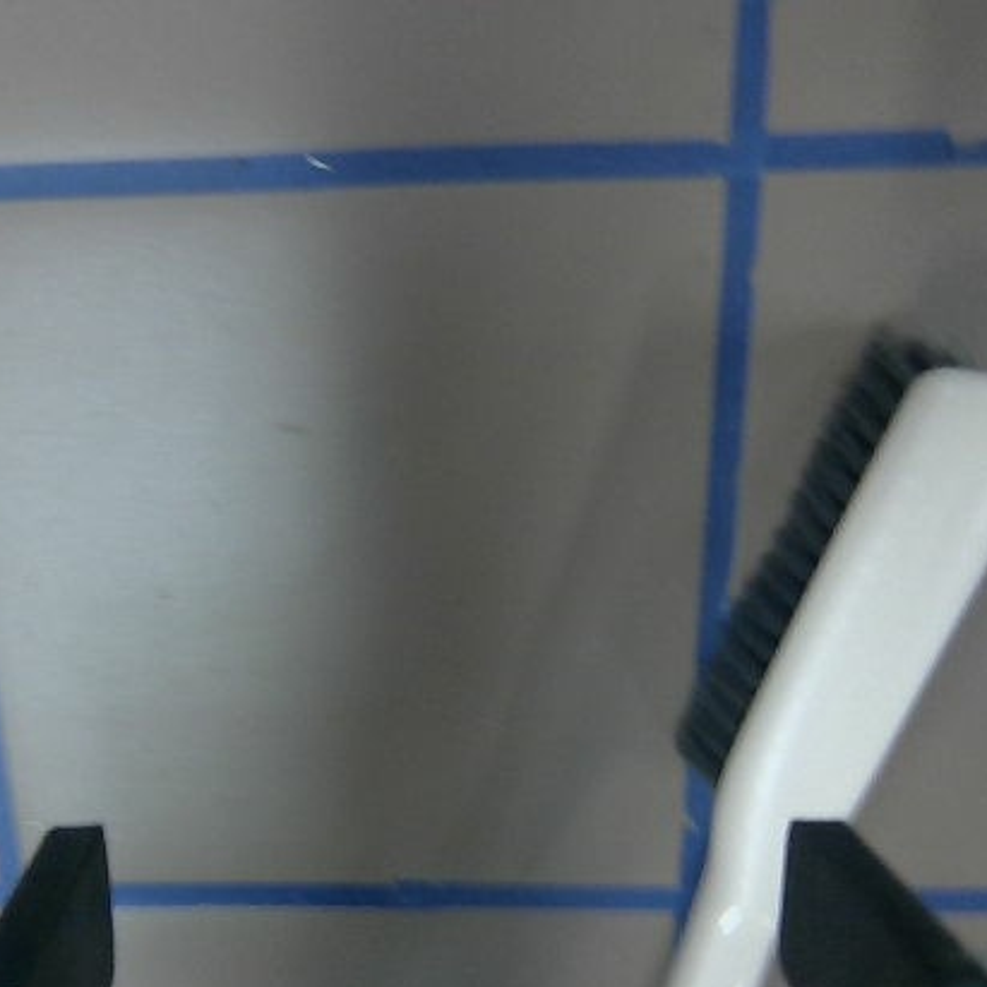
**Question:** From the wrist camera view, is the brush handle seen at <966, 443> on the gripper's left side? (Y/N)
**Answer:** N

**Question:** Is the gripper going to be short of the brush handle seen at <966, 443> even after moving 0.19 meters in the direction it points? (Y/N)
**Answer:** N

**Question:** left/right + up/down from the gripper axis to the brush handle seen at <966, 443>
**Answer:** 0.134 meters right, 0.045 meters up

